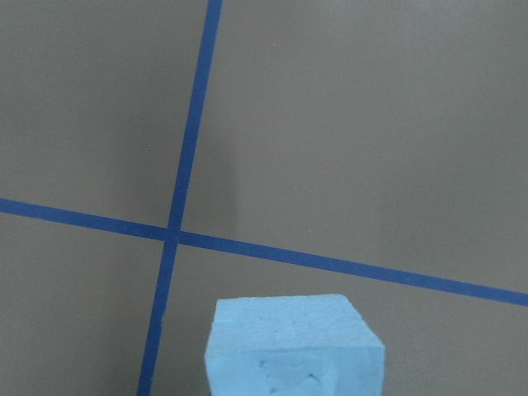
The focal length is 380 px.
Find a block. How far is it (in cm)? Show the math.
Pixel: (294, 346)
Endpoints: (207, 345), (383, 345)
Apparent span = 383 − 207 = 176 px
True span ≈ 4.7 cm
Depth = focal length × true span / apparent span = 380 × 4.7 / 176 = 10.1 cm
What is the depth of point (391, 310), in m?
0.300
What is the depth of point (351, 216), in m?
0.294
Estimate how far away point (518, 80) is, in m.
0.295
